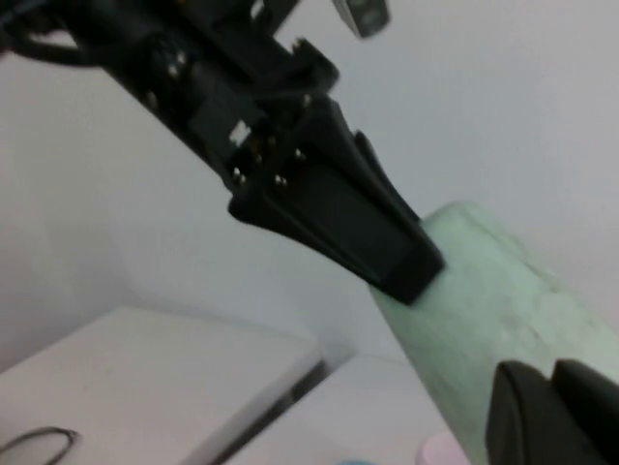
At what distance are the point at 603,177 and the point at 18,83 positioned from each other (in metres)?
0.979

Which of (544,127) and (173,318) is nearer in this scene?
(544,127)

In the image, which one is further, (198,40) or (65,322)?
(65,322)

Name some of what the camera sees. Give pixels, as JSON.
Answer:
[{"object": "cup", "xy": [483, 309]}]

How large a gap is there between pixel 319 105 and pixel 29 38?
14.3 centimetres

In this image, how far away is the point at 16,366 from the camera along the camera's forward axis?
1.095 meters

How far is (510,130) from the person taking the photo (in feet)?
2.038

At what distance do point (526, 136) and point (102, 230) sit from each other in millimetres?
816

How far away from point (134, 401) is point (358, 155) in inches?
30.15

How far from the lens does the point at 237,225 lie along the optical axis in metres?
0.903

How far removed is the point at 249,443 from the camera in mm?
723

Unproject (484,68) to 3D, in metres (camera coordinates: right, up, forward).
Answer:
(0.182, 0.183, 0.611)

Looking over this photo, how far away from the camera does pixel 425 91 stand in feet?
2.170

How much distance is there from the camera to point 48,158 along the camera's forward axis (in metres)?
1.122

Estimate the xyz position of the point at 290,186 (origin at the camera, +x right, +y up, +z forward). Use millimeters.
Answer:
(-6, 22, 219)

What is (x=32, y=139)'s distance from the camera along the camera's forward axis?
112.8 centimetres

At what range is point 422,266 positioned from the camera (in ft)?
0.723

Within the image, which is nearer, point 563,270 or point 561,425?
point 561,425
